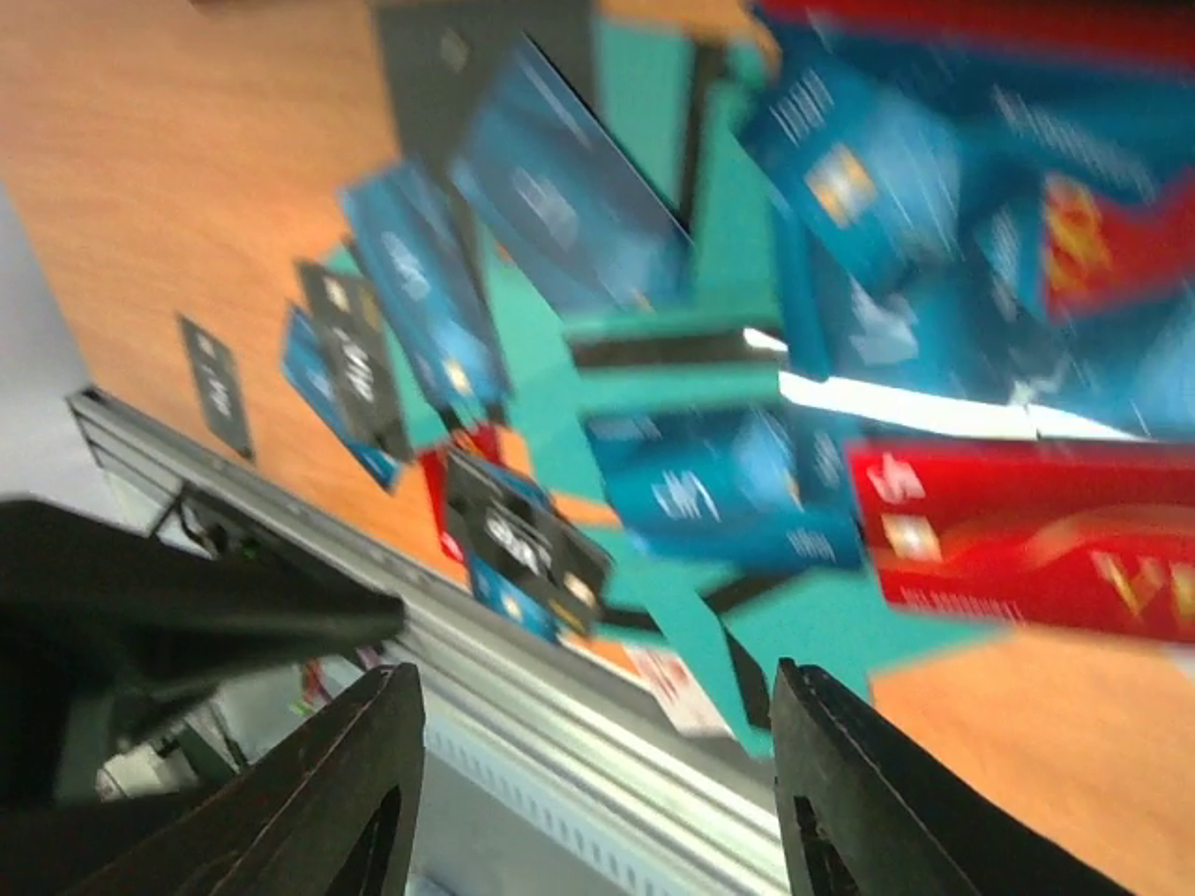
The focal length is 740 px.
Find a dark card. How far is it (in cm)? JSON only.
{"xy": [499, 514], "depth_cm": 29.9}
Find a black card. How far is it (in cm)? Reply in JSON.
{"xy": [213, 364], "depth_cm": 41.4}
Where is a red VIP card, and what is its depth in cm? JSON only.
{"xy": [1072, 536], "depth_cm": 15.5}
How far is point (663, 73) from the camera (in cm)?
17.1
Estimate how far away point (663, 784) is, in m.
0.316
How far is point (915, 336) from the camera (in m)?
0.156
